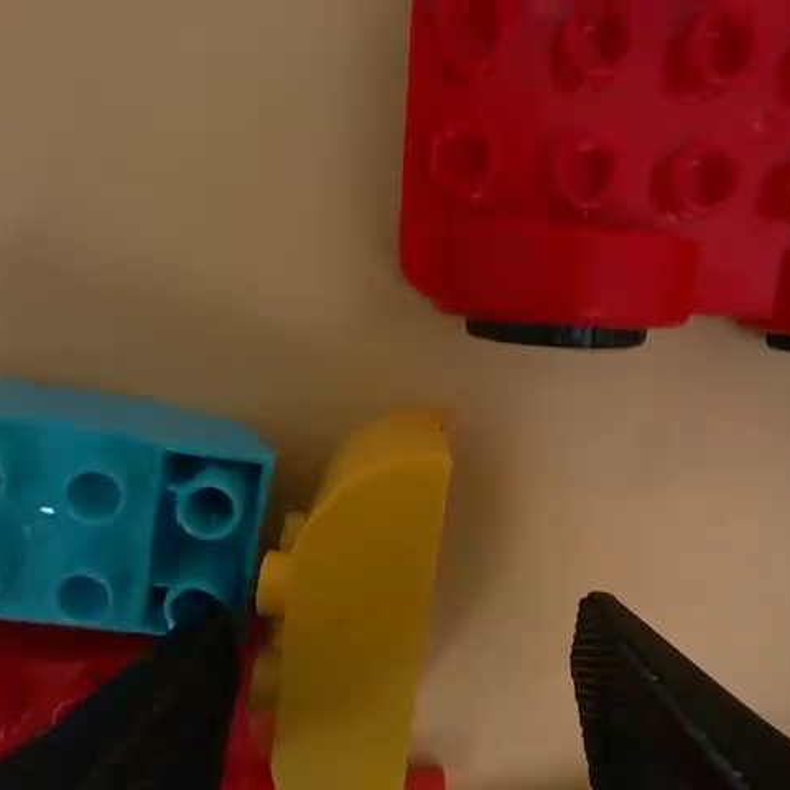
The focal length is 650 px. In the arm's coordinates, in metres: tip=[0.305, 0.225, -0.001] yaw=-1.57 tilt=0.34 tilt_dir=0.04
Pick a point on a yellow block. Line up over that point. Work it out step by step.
Yellow block: at (359, 632)
Going straight down, the gripper lands at: (407, 634)
Gap right in the image ≈ -0.007 m
Gap up in the image ≈ 0.004 m
Image right, in the arm's axes = (cos(yaw), sin(yaw)) = (cos(-1.57), sin(-1.57)) = (0.001, -1.000)
Image up, in the arm's axes = (-sin(yaw), cos(yaw)) = (1.000, 0.001)
Move = gap right · image right + gap up · image up = -0.007 · (0.001, -1.000) + 0.004 · (1.000, 0.001) = (0.004, 0.007) m
Target = tip + move = (0.305, 0.225) + (0.004, 0.007) = (0.309, 0.232) m
Length of the move = √(0.004² + 0.007²) = 0.008 m
Lined up to begin with (within 0.02 m)? 0.008 < 0.02, so yes
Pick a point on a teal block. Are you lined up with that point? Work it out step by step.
Teal block: at (63, 519)
Going straight down, the gripper lands at: (407, 634)
Gap right in the image ≈ -0.048 m
Gap up in the image ≈ 0.019 m
Image right, in the arm's axes = (cos(yaw), sin(yaw)) = (cos(-1.57), sin(-1.57)) = (0.001, -1.000)
Image up, in the arm's axes = (-sin(yaw), cos(yaw)) = (1.000, 0.001)
Move = gap right · image right + gap up · image up = -0.048 · (0.001, -1.000) + 0.019 · (1.000, 0.001) = (0.019, 0.048) m
Target = tip + move = (0.305, 0.225) + (0.019, 0.048) = (0.324, 0.273) m
Length of the move = √(0.019² + 0.048²) = 0.052 m
Lined up (within 0.02 m)? 0.052 ≥ 0.02, so no
